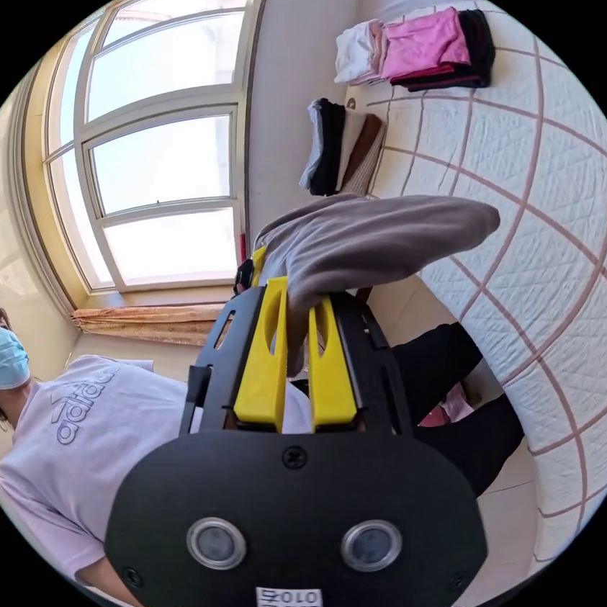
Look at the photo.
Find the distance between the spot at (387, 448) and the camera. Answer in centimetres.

Somewhere near 4.5 centimetres.

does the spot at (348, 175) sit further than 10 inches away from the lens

Yes

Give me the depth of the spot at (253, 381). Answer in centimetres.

6.8 centimetres.

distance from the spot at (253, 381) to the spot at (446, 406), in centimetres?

About 103.2 centimetres apart.

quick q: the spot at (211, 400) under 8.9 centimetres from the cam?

Yes

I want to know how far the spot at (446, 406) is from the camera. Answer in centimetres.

Depth: 71.2 centimetres.

